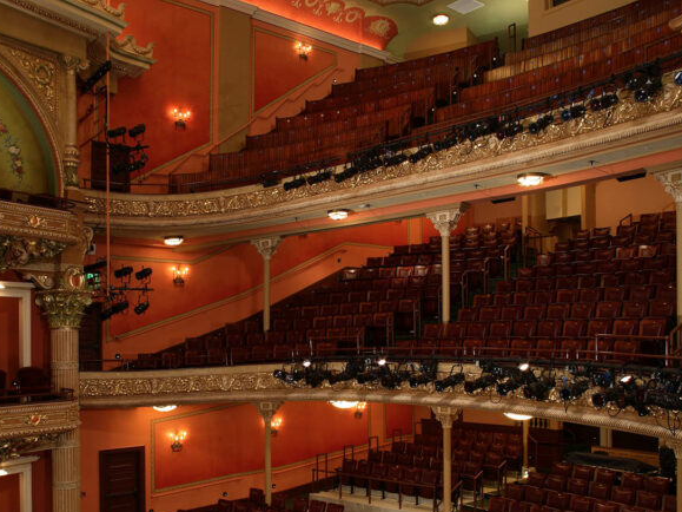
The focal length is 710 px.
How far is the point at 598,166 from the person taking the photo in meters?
10.4

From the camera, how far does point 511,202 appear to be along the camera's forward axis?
2079cm

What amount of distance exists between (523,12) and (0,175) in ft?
45.4

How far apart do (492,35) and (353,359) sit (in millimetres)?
12113

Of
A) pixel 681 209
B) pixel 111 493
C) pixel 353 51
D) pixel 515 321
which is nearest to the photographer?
pixel 681 209

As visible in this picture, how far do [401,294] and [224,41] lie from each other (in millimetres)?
7510

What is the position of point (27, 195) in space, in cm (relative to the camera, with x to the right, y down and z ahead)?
(-537, -104, 1206)

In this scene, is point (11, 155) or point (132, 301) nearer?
point (11, 155)

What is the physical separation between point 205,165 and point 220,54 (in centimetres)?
277

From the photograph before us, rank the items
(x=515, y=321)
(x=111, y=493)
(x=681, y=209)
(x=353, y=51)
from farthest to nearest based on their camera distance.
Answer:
(x=353, y=51) → (x=111, y=493) → (x=515, y=321) → (x=681, y=209)

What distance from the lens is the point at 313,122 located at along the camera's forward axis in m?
16.8

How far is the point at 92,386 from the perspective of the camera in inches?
510

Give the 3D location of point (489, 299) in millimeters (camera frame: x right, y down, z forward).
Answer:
(2672, 781, 12863)

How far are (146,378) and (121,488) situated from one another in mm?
2643

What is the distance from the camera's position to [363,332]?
13.4 m

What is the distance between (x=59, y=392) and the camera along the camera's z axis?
12372 mm

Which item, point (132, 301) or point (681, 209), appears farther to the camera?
point (132, 301)

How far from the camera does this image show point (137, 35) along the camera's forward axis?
1541 cm

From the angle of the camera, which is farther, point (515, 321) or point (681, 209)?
point (515, 321)

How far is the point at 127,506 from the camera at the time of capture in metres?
14.2

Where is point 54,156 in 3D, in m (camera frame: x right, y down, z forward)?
(-5.21, -1.81, 12.82)

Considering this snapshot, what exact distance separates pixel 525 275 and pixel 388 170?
3387 millimetres

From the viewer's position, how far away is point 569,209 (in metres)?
19.0
